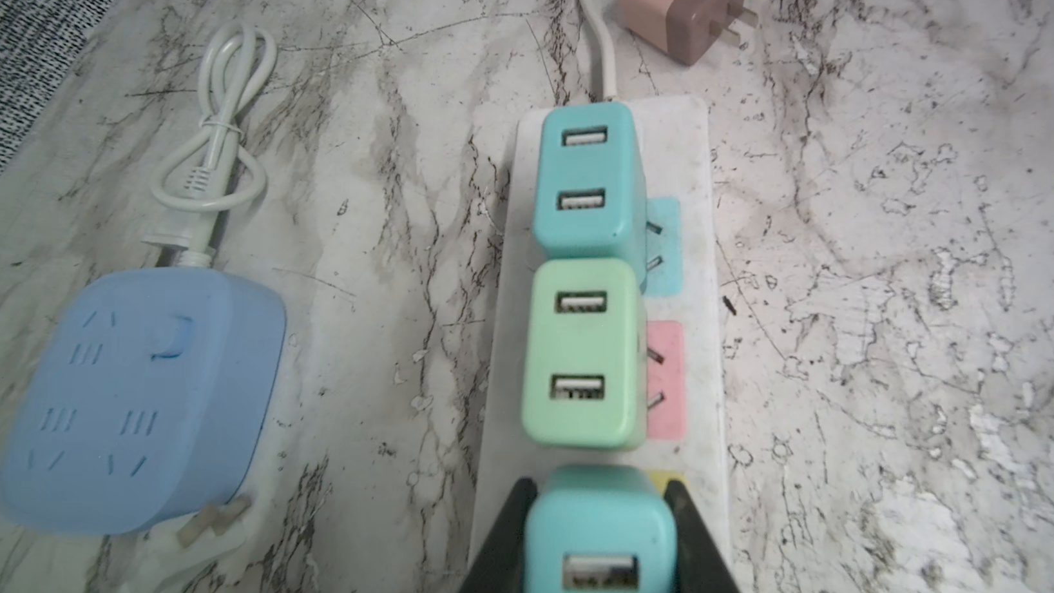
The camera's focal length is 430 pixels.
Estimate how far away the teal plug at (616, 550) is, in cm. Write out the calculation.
Actual span ≈ 2.6 cm
Opposite edges: (525, 550), (677, 550)
Span in the image = 677 - 525 = 152 px
Distance from the camera = focal length · actual span / span in the image = 430 · 2.6 / 152 = 7.4 cm
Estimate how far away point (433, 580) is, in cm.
15.1
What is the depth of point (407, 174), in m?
0.210
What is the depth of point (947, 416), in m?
0.141
